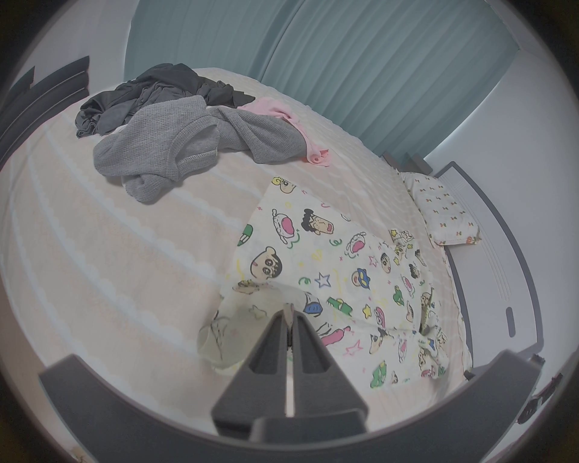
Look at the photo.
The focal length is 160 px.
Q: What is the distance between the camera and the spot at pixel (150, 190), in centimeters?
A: 15.6 cm
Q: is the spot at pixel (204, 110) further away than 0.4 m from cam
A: No
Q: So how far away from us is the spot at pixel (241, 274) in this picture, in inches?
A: 6.8 in
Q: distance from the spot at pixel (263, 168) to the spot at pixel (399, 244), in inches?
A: 16.4 in
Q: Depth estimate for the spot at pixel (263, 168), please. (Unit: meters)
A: 0.308 m
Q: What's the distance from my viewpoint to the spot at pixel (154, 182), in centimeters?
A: 15.7 cm
